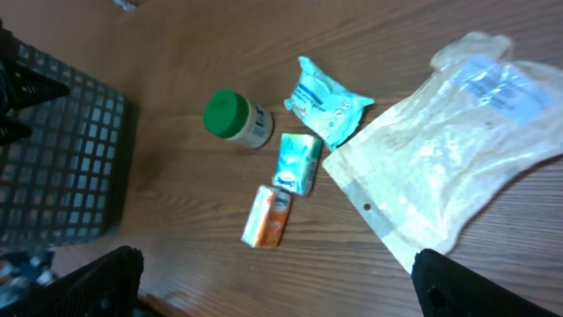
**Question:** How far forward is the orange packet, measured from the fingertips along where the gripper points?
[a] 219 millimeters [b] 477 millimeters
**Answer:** a

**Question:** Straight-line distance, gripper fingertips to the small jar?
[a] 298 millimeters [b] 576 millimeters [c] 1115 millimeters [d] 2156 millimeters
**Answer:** a

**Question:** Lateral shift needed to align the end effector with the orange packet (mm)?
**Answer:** left: 16 millimeters

